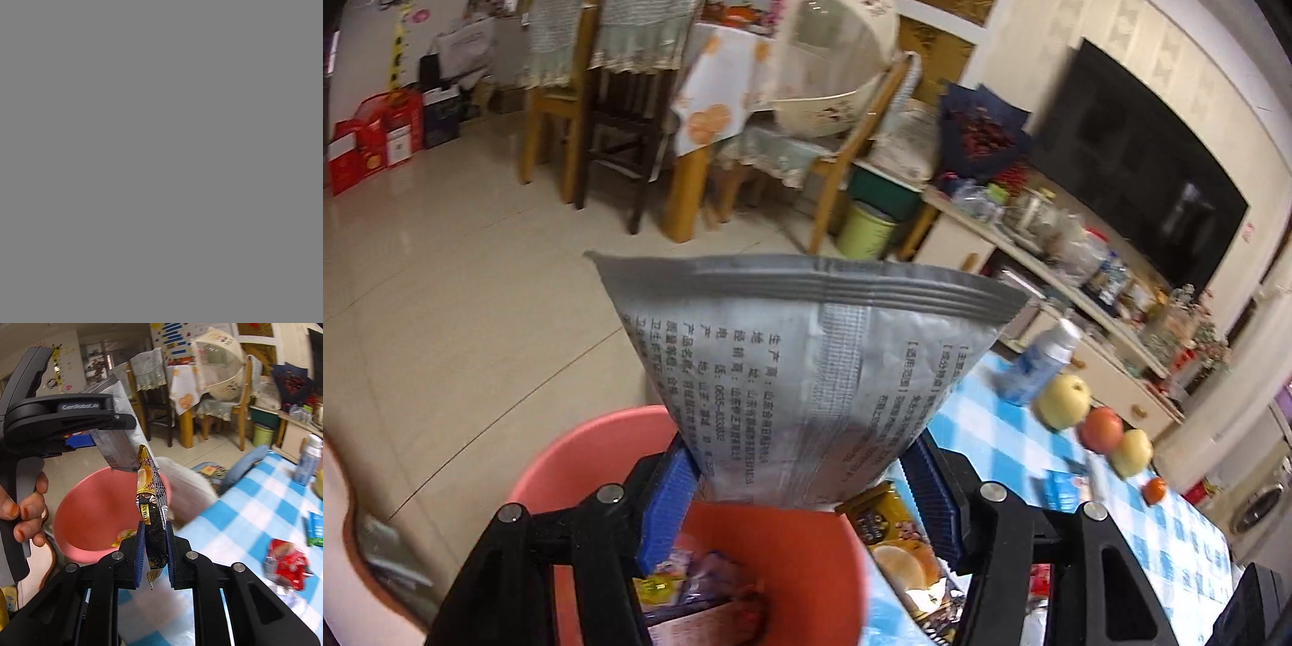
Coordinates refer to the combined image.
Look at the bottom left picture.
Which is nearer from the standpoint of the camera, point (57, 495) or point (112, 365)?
point (57, 495)

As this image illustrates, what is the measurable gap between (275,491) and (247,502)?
93 mm

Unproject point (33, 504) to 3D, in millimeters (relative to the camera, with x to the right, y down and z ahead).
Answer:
(-100, 15, 88)

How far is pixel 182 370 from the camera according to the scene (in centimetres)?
95.0

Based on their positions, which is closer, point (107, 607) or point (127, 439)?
point (107, 607)

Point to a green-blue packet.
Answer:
[321, 532]

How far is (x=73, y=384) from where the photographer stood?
7.169ft

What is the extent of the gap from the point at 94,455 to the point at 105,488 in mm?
1448

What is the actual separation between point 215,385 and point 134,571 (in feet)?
4.077

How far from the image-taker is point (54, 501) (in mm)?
1061

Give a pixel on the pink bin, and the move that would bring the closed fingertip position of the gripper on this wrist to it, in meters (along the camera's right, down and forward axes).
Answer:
(97,512), offset (-0.148, 0.025, 0.202)

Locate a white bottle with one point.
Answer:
(309,462)

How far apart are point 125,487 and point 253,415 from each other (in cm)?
146.7

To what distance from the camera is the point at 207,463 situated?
0.706 m

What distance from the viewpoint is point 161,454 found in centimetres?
139.0

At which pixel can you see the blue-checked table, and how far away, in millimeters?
(255,512), 249 millimeters

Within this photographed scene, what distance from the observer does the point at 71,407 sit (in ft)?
0.256

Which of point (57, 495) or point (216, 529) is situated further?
point (57, 495)

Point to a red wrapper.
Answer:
[288,567]

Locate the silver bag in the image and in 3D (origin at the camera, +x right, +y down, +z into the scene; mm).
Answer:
(119, 442), at (-51, -51, 175)

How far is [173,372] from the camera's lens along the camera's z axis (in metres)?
0.952

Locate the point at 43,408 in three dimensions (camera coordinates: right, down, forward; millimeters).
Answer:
(-73, -48, 65)

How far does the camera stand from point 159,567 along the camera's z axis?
107 millimetres
